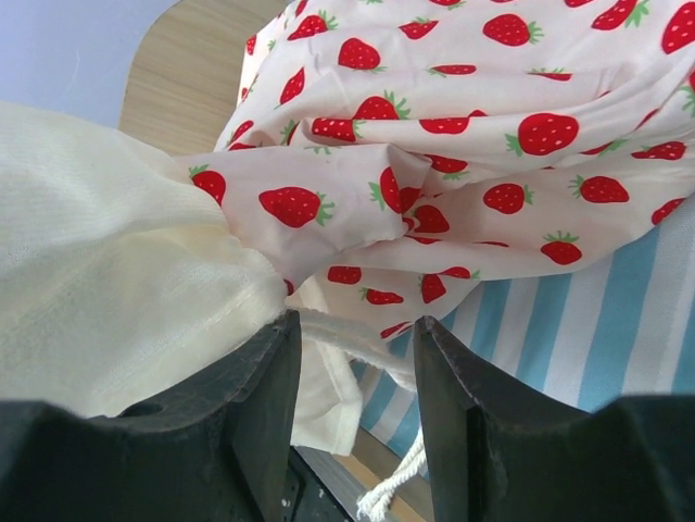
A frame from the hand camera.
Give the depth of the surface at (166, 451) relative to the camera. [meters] ~0.050 meters.
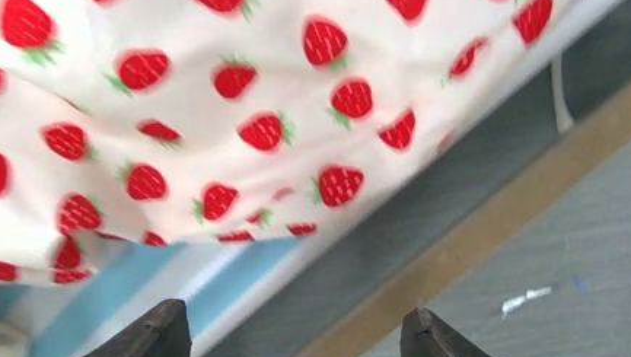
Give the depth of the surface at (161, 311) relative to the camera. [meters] ~0.137 meters.
